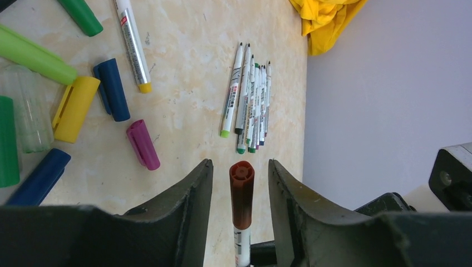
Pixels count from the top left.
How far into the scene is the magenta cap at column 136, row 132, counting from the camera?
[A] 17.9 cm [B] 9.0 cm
A
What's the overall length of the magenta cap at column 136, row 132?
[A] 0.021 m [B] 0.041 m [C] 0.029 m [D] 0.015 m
B
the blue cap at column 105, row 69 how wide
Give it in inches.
0.6 in
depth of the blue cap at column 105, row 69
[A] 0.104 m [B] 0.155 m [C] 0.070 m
B
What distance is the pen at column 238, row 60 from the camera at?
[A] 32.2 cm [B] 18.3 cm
A
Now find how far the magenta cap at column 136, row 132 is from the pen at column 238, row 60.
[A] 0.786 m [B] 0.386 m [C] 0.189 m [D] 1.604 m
C
